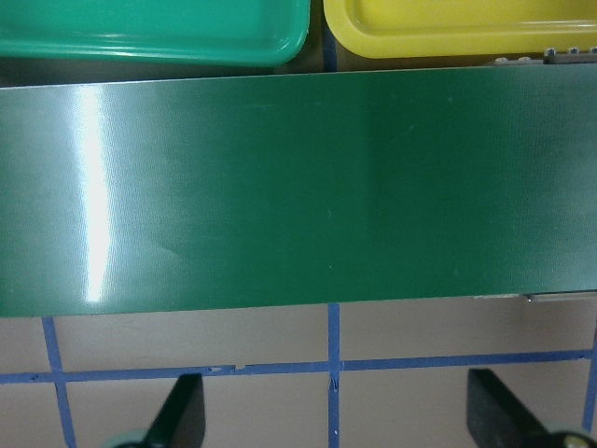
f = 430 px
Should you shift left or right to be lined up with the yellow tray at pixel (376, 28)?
right
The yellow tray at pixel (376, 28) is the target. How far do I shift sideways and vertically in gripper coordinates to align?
4.3 centimeters right / 18.1 centimeters up
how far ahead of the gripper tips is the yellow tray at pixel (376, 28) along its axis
approx. 17.6 centimeters
